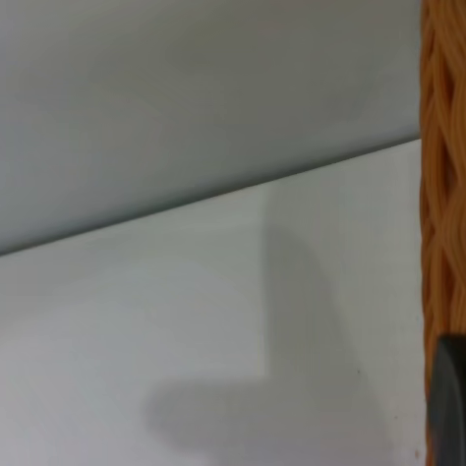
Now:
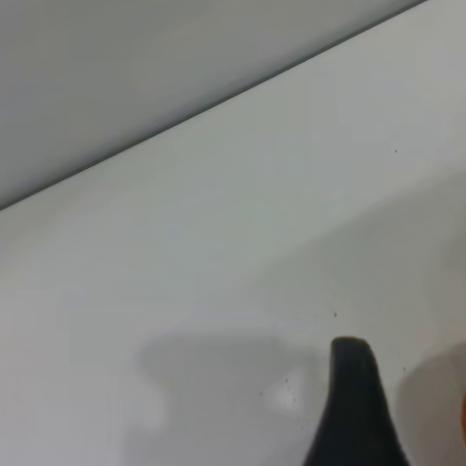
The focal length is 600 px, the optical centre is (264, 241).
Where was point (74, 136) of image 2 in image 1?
[135, 170]
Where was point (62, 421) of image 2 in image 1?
out of view
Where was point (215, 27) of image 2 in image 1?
[321, 76]
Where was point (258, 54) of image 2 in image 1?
[360, 116]
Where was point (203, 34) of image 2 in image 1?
[305, 82]
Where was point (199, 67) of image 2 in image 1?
[291, 118]
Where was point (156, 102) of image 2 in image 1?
[235, 149]
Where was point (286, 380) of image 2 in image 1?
out of view
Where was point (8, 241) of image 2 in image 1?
[33, 275]
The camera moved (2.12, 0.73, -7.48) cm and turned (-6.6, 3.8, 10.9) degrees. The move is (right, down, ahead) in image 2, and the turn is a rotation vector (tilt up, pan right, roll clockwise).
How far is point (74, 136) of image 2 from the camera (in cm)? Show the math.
Same point in image 1: (135, 170)
Lens distortion: small
With the camera's turn undone = (135, 170) rotated by (6.6, -3.8, -10.9) degrees = (72, 128)
Parallax in y = 128 - 136 = -8 px, too small to triangulate
Depth ~ 45.6 cm
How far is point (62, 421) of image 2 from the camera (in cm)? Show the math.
Same point in image 1: out of view, so can't triangulate
Depth ~ 40.5 cm
